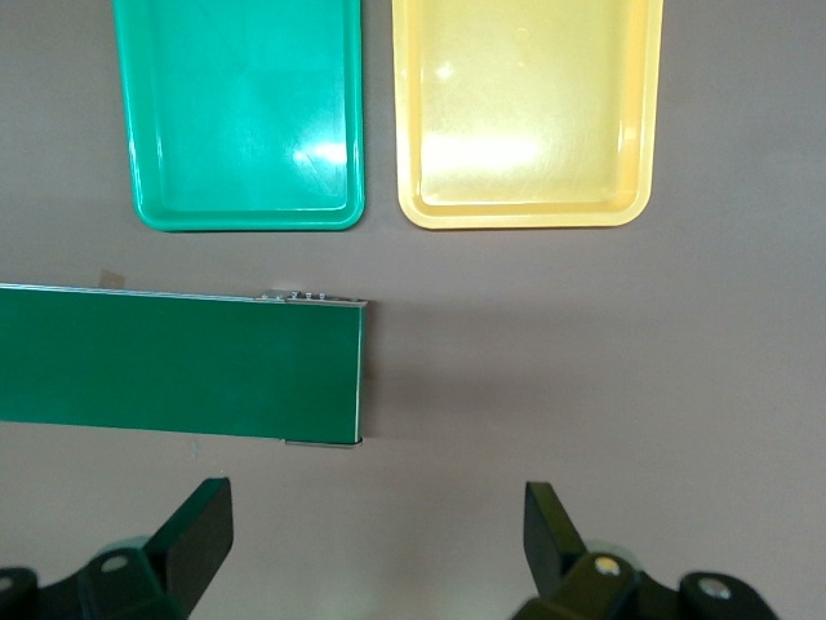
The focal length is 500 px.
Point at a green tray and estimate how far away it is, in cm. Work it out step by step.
Pixel: (241, 89)
Edge pixels: (125, 115), (360, 113)
Apparent size = √((360 − 125)² + (115 − 113)²) = 235 px
Real size ≈ 25.1 cm
Distance = focal length × real size ÷ apparent size = 500 × 25.1 ÷ 235 = 53.4 cm
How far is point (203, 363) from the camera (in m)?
0.521
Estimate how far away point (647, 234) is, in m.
0.551
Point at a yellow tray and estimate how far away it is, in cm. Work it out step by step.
Pixel: (525, 97)
Edge pixels: (396, 114), (654, 114)
Apparent size = 654 − 396 = 258 px
Real size ≈ 26.5 cm
Distance = focal length × real size ÷ apparent size = 500 × 26.5 ÷ 258 = 51.4 cm
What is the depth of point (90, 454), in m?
0.621
